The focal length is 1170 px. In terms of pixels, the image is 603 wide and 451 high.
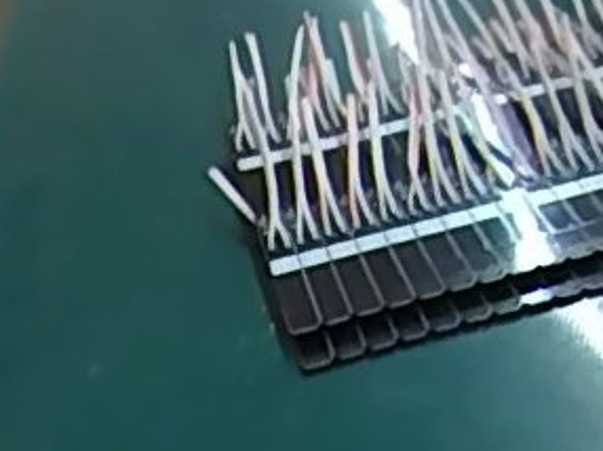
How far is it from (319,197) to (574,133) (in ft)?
0.287

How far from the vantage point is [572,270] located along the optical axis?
32.6 centimetres

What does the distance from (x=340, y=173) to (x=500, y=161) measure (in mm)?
53

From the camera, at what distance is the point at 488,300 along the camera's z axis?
12.77 inches

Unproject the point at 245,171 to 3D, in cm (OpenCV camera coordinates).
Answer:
(-1.9, -1.8, 40.9)

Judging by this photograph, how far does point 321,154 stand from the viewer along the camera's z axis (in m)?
0.404

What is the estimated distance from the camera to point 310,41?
1.544 feet

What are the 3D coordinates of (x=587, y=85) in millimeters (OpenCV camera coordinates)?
(100, -49, 406)

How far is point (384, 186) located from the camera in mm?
376

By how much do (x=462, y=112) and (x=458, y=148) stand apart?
25 mm

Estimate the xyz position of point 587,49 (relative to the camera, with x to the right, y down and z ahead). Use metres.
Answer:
(0.106, -0.065, 0.429)

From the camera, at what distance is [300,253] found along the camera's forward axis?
1.174ft

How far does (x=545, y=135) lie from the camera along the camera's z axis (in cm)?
39.1

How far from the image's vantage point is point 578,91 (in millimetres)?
405

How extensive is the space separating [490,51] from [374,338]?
0.558 ft

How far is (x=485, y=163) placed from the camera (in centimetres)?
38.2
